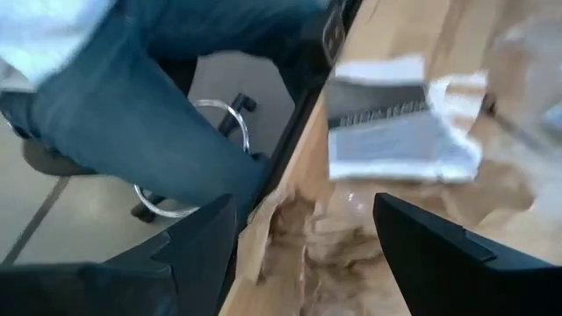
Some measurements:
Operator: Exercise: find the lateral displacement from the fingertips to the packet located at x=399, y=144. [inches]
Robot: right: 3.6
Operator: By how much should the gripper move forward to bring its tips level with the packet located at x=399, y=144? [inches] Digits only.
Robot: 5.4
